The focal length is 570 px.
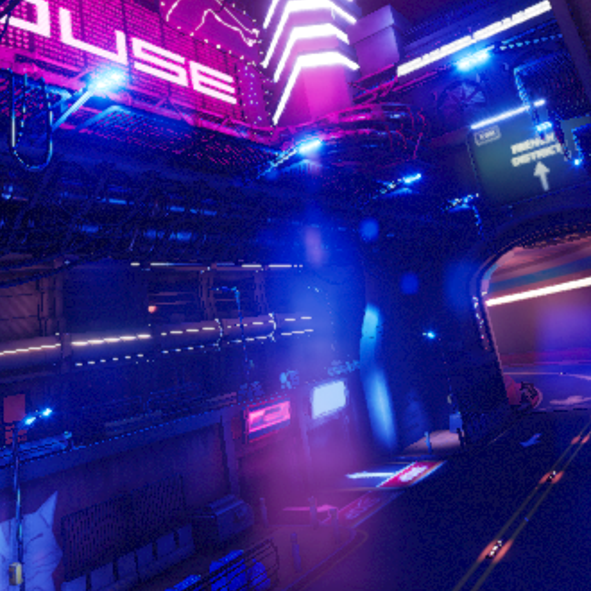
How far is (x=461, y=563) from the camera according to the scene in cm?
1799

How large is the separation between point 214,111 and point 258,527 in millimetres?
24090

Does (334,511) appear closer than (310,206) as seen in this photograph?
Yes

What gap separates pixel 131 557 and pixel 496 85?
115ft

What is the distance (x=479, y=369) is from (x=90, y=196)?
29.3 metres

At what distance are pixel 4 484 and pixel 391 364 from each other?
22.4m

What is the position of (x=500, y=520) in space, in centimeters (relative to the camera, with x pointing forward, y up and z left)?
(2079, -735, -698)

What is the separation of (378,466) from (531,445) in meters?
7.91

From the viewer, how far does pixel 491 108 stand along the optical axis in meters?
37.6

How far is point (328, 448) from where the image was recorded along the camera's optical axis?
3326cm

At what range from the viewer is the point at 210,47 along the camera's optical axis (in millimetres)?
36907

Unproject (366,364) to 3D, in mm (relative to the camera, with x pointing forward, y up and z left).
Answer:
(34489, -3703, -4191)

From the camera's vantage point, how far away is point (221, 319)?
1355 inches

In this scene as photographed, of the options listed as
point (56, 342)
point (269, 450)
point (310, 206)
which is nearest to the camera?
point (310, 206)

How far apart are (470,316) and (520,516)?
20474 mm

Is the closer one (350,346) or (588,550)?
(588,550)

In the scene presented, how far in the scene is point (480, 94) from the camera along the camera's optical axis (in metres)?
38.5

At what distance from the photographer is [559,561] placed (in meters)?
16.8

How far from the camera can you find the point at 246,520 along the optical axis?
2423 centimetres

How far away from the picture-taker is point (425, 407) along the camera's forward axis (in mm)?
38078

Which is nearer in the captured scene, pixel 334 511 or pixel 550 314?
pixel 334 511

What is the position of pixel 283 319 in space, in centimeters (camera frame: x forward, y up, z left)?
(3927, -129, 71)

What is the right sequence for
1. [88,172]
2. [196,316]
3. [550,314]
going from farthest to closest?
1. [550,314]
2. [196,316]
3. [88,172]
